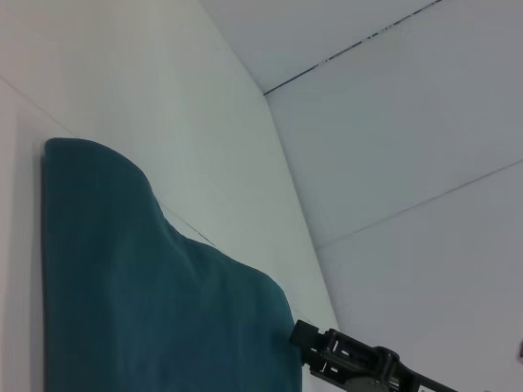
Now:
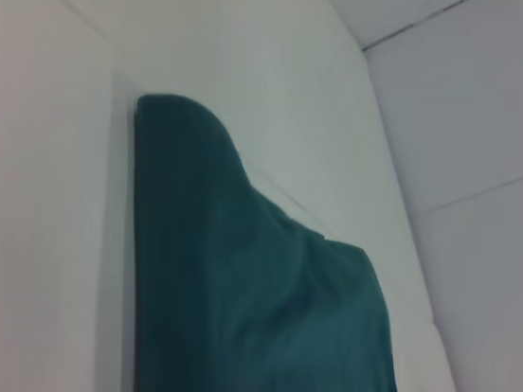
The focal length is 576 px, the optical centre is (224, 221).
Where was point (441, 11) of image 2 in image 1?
[332, 58]
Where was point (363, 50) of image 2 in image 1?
[264, 94]
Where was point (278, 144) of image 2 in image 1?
[185, 182]
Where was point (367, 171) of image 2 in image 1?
[273, 206]
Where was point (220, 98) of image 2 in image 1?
[127, 140]
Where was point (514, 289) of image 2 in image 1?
[413, 309]
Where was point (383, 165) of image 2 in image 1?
[288, 199]
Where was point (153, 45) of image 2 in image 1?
[58, 91]
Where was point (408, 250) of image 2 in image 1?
[317, 278]
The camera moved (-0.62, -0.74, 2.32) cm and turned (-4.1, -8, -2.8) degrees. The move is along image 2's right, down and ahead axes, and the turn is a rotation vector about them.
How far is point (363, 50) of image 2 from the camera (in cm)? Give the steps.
Same point in image 1: (264, 94)
Lens distortion: small
Corrected for the turn = (264, 94) rotated by (4.1, 8, 2.8) degrees = (355, 51)
Shift in x = 355 - 363 = -8 px, too small to triangulate
Depth by eye ≈ 112.6 cm
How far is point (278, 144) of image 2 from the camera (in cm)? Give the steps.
Same point in image 1: (185, 182)
Lens distortion: small
Corrected for the turn = (185, 182) rotated by (4.1, 8, 2.8) degrees = (269, 140)
Shift in x = 269 - 278 = -9 px, too small to triangulate
Depth by eye ≈ 54.9 cm
